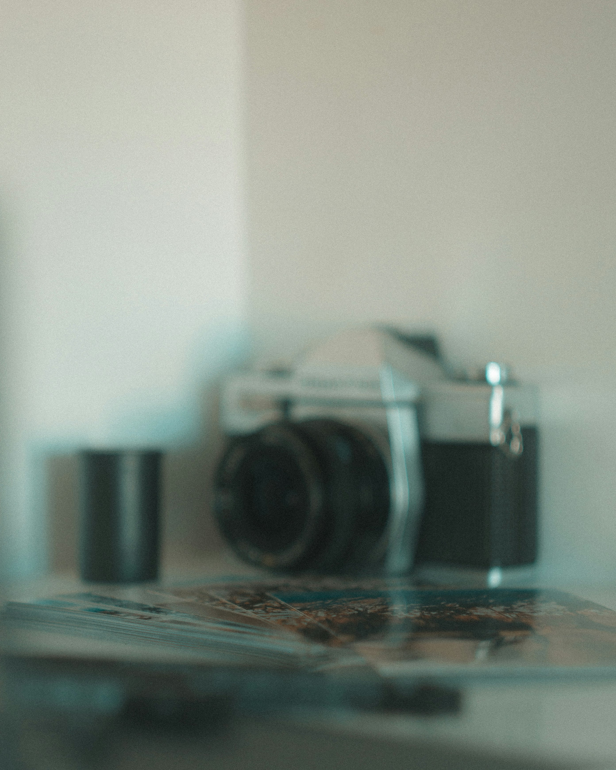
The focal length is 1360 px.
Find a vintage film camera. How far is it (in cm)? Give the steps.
Pixel: (378, 462)
Endpoints: (223, 455), (535, 469)
Apparent size = sqrt((535 - 223)^2 + (469 - 455)^2) = 312 px
True size: about 12.2 cm
Distance = focal length * true size / apparent size = 1360 * 12.2 / 312 = 53.2 cm
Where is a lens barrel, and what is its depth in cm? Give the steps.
Pixel: (303, 497)
Endpoints: (216, 487), (388, 506)
Apparent size = sqrt((388 - 216)^2 + (506 - 487)^2) = 173 px
True size: about 6.7 cm
Distance = focal length * true size / apparent size = 1360 * 6.7 / 173 = 52.7 cm
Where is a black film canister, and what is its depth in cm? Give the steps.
Pixel: (119, 515)
Endpoints: (118, 581), (122, 450)
Apparent size = sqrt((122 - 118)^2 + (581 - 450)^2) = 131 px
True size: about 5.1 cm
Distance = focal length * true size / apparent size = 1360 * 5.1 / 131 = 52.9 cm
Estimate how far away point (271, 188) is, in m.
0.634
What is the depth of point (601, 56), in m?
0.525
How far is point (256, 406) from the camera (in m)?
0.573
